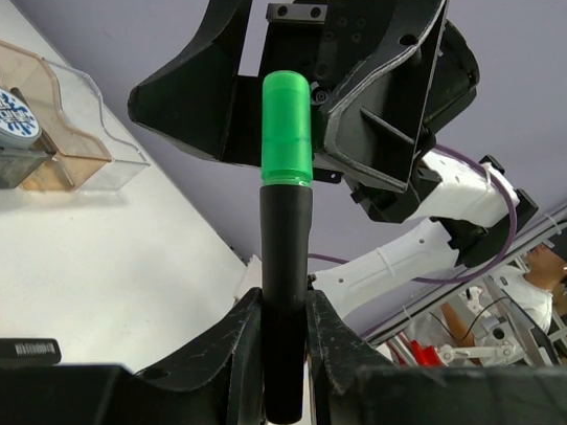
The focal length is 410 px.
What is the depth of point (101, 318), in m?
0.42
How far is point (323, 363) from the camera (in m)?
0.08
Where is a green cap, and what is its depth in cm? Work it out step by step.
Pixel: (286, 92)
Endpoints: (287, 71), (287, 184)
Apparent size = 184 - 71 = 113 px
True size ≈ 3.6 cm
Depth = focal length * true size / apparent size = 410 * 3.6 / 113 = 13.1 cm
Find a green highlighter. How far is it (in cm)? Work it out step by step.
Pixel: (286, 193)
Endpoints: (286, 71), (286, 423)
Apparent size = 423 - 71 = 352 px
True size ≈ 10.9 cm
Depth = focal length * true size / apparent size = 410 * 10.9 / 352 = 12.7 cm
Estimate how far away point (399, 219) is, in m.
0.35
